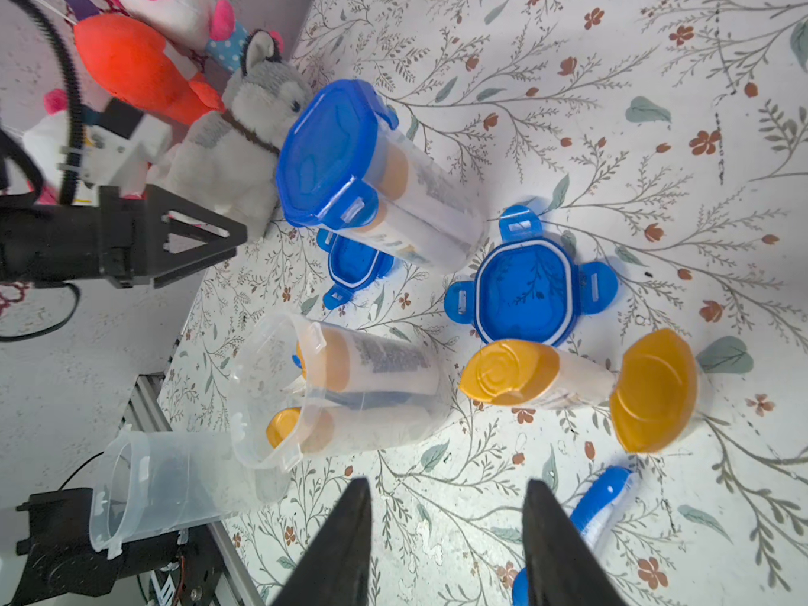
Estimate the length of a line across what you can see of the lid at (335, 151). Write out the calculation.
True size: about 8.2 cm
Edges: (317, 225), (353, 80)
Size in pixels = sqrt((353 - 317)^2 + (225 - 80)^2) = 149 px
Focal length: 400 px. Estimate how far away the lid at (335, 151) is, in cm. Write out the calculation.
Distance = focal length * true size / size in pixels = 400 * 8.2 / 149 = 22.0 cm
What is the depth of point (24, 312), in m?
0.572
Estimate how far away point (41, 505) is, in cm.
36.0
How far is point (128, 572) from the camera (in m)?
0.430
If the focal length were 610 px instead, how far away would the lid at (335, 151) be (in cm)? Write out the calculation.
Distance = focal length * true size / size in pixels = 610 * 8.2 / 149 = 33.6 cm
